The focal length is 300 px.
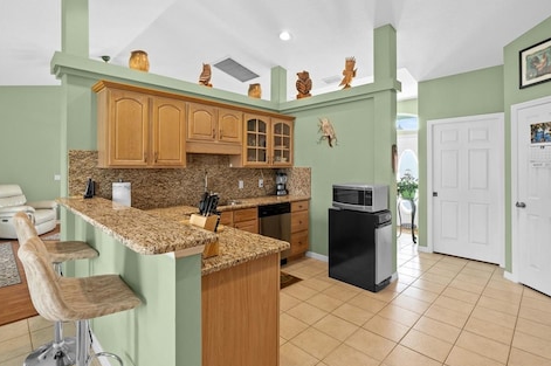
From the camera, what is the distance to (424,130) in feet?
16.4

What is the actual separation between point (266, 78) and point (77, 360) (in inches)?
192

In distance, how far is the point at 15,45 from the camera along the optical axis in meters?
3.95

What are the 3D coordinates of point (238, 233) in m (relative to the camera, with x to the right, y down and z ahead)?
(-0.27, 0.34, 2.10)

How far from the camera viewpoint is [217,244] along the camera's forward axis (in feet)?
5.18

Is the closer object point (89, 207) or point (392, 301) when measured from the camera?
point (89, 207)

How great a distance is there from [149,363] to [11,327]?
201 cm

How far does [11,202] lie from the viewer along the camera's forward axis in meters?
5.52

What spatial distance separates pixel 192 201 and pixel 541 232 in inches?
158

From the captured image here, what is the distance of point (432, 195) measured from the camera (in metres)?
5.00

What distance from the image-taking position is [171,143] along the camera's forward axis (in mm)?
3228

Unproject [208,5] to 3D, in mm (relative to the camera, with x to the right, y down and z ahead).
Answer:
(-778, -2050, 3277)

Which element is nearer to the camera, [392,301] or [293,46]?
[392,301]

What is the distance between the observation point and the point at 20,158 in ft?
19.8

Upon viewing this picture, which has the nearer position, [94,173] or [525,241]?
[94,173]

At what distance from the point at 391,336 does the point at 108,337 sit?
2204mm

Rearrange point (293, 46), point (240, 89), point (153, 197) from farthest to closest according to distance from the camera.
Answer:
point (240, 89) → point (293, 46) → point (153, 197)

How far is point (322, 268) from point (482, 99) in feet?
10.9

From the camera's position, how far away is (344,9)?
128 inches

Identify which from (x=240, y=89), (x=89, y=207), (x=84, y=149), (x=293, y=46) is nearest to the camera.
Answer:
(x=89, y=207)

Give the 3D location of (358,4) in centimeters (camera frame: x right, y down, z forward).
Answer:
(86, -189, 313)

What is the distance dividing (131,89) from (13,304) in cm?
248

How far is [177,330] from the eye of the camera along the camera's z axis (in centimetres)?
125
